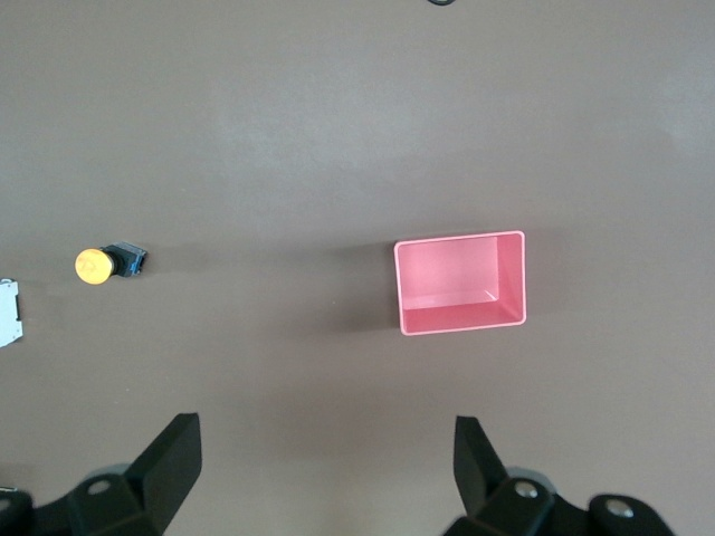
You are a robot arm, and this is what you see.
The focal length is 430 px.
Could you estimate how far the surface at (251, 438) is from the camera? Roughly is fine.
59cm.
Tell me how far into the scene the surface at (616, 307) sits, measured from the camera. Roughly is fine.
56cm.
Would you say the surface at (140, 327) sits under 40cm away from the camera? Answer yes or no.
No.
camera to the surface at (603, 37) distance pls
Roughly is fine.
50cm.
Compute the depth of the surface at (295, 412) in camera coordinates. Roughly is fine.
59cm.
